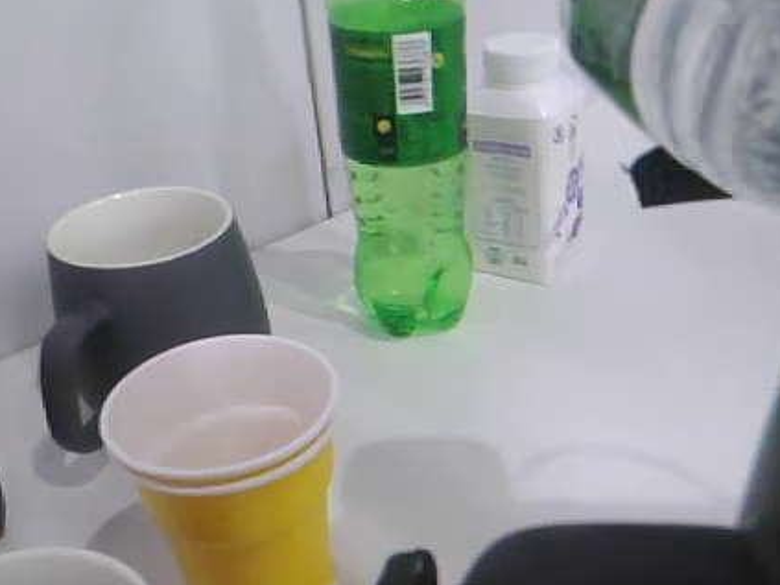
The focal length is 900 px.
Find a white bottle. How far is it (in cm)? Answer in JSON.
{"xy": [522, 157], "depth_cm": 50.5}
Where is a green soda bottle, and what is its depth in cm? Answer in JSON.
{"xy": [401, 143], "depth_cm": 42.7}
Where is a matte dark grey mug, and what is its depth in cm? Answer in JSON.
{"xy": [141, 298], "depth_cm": 37.1}
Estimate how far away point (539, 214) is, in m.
0.519
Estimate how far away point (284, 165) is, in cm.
59.3
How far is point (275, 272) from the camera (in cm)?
56.4
